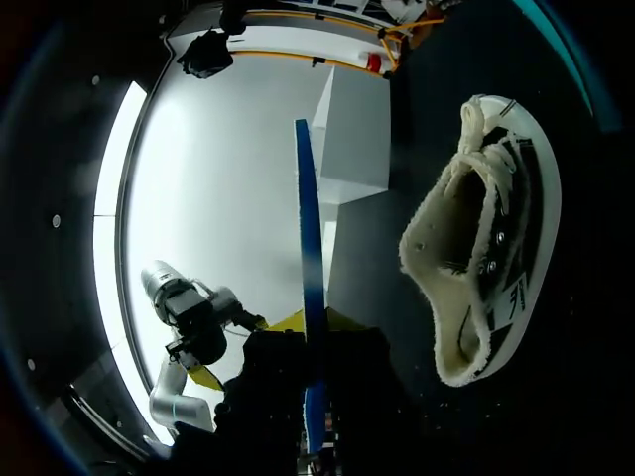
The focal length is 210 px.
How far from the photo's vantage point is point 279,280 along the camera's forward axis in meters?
1.619

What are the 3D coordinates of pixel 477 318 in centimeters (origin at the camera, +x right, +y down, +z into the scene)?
(9.4, 4.9, 9.0)

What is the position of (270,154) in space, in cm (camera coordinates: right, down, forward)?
(-38.2, -64.1, 153.5)

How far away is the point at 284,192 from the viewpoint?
157.5 centimetres

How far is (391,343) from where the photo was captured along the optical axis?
12.18 inches

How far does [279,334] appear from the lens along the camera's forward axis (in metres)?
0.079

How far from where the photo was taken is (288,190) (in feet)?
5.178

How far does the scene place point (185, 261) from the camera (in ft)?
4.856

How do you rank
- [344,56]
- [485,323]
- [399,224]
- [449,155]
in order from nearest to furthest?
1. [485,323]
2. [449,155]
3. [399,224]
4. [344,56]

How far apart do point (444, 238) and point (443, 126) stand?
192mm

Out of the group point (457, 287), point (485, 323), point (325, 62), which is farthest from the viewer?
point (325, 62)

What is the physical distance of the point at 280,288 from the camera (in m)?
1.625

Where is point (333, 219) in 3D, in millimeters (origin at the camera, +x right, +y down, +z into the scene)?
(118, -127, 1652)

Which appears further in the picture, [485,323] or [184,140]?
[184,140]

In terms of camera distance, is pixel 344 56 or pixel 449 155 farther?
pixel 344 56

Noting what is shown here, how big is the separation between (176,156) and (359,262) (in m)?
1.769

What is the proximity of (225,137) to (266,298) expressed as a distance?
4.496 ft

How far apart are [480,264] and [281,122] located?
176.8 cm

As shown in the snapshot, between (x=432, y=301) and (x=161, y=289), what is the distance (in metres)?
0.381

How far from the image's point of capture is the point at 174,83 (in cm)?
131.5

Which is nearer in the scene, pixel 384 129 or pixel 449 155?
pixel 449 155

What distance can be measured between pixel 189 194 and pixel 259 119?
33.36 inches

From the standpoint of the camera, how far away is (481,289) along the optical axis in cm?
8.6
